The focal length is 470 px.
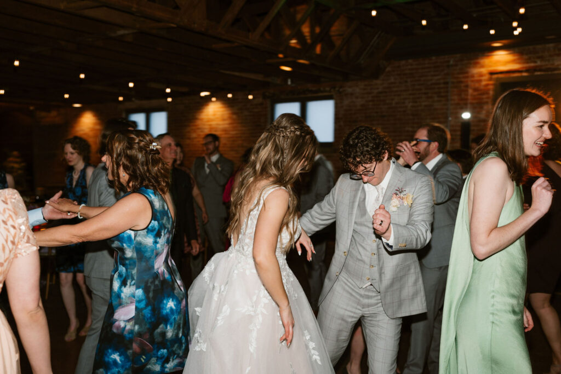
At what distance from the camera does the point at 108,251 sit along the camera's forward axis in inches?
127

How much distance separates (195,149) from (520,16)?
779 centimetres

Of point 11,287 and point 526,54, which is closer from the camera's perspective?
point 11,287

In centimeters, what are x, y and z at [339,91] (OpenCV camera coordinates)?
(125, -200, 991)

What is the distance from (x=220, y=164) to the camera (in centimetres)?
700

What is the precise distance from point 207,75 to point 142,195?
304 inches

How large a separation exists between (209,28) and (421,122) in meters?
4.63

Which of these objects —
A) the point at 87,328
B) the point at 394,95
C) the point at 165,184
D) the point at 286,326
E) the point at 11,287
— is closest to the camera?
the point at 11,287

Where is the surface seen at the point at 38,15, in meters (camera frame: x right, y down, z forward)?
(-2.85, -2.02, 5.55)

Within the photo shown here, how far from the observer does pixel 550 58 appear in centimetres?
757

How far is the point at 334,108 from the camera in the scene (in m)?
10.0

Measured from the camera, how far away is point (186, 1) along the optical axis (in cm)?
555

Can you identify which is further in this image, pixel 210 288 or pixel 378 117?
pixel 378 117

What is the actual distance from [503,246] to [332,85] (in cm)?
847

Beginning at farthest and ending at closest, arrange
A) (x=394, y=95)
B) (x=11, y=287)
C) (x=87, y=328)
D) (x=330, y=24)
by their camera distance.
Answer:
(x=394, y=95) → (x=330, y=24) → (x=87, y=328) → (x=11, y=287)

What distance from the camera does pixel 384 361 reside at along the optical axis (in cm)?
256

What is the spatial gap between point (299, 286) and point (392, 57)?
300 inches

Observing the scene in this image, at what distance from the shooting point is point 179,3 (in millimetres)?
5480

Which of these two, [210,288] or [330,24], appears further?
[330,24]

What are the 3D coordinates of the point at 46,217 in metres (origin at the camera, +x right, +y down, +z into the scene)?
(-1.14, 0.15, 2.30)

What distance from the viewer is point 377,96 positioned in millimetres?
9406

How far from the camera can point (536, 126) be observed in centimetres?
194

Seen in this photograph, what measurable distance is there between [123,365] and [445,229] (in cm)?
236
